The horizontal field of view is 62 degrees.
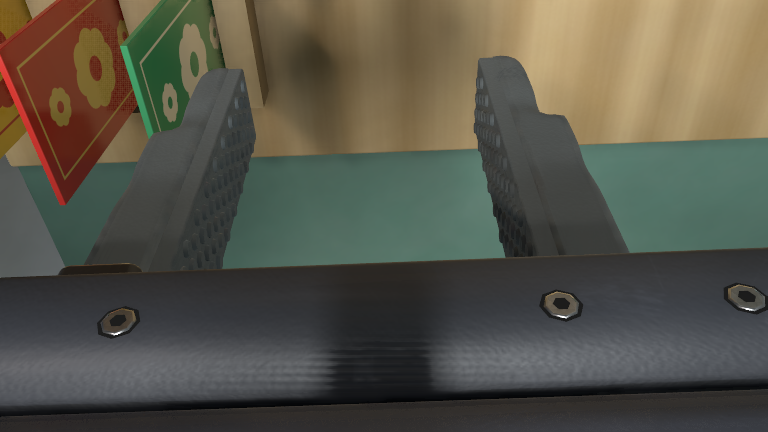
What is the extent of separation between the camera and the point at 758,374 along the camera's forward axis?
2.52 inches

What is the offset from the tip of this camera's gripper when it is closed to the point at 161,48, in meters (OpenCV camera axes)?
(-0.092, -0.044, 0.120)

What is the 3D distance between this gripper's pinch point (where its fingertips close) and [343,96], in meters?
0.249

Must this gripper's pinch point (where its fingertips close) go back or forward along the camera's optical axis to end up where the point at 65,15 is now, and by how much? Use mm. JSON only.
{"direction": "forward", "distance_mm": 134}

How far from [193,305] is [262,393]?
0.016 meters

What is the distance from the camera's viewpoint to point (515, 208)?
113 mm

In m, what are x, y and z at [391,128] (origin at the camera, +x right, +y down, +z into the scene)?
(0.005, -0.057, 0.420)

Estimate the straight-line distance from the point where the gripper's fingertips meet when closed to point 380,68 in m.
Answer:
0.240

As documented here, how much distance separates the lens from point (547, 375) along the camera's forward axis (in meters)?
0.065

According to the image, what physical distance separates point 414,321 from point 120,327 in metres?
0.033

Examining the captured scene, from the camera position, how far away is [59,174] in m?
0.290

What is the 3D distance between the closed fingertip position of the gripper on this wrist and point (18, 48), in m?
0.180

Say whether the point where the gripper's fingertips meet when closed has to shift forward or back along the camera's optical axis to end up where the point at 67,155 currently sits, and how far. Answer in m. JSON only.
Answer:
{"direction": "forward", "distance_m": 0.136}

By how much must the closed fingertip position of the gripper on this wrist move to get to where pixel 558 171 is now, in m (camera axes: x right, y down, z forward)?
(0.037, 0.022, -0.047)

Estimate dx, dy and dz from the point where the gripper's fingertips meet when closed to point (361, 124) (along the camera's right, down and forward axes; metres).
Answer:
(-0.009, -0.030, 0.257)

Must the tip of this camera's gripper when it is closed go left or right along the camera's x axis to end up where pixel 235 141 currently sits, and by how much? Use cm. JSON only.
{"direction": "left", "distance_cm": 2.8}

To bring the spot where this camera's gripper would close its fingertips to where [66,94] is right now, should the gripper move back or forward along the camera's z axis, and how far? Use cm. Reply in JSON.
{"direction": "forward", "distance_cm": 13.5}

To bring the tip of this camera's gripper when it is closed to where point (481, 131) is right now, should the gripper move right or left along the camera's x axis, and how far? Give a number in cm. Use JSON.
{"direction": "right", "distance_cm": 2.8}

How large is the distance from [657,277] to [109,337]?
0.063m

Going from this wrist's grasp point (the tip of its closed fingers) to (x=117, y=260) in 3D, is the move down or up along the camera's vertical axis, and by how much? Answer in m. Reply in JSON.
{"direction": "down", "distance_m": 0.037}
